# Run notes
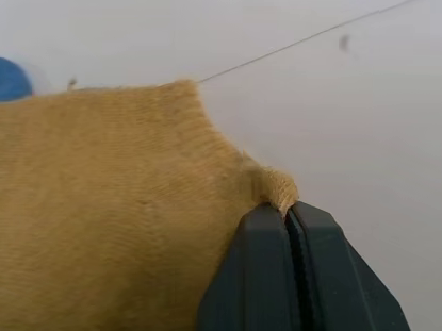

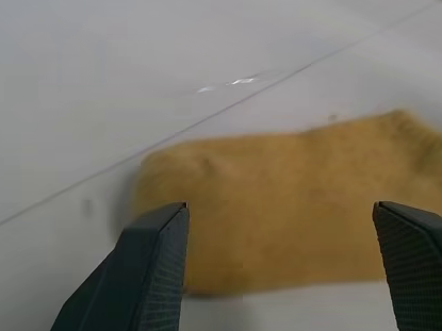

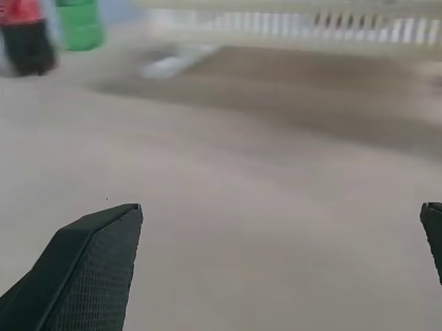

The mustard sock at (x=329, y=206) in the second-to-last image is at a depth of 16.7 centimetres.
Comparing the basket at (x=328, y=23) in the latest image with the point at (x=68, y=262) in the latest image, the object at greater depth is the basket at (x=328, y=23) in the latest image.
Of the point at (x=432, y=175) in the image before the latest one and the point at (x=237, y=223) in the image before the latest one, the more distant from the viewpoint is the point at (x=432, y=175) in the image before the latest one.
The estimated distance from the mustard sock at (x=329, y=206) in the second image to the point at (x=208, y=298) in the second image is 6.4 centimetres.
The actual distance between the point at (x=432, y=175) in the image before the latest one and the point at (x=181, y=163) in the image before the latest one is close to 11.2 centimetres.
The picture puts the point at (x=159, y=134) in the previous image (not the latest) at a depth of 19.3 centimetres.
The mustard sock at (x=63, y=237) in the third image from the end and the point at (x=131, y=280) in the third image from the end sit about 2.3 centimetres from each other.
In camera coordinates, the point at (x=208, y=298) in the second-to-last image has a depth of 13.5 centimetres.
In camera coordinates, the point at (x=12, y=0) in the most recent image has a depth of 49.5 centimetres.
